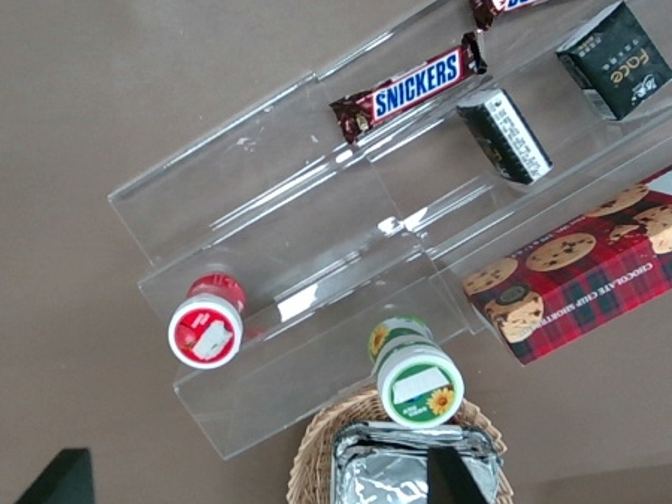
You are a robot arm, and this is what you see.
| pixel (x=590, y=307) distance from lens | 39.1 centimetres |
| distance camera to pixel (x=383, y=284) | 51.4 centimetres |
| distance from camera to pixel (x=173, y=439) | 61.9 centimetres |
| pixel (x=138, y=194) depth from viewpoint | 54.8 centimetres |
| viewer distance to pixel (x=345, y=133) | 50.2 centimetres |
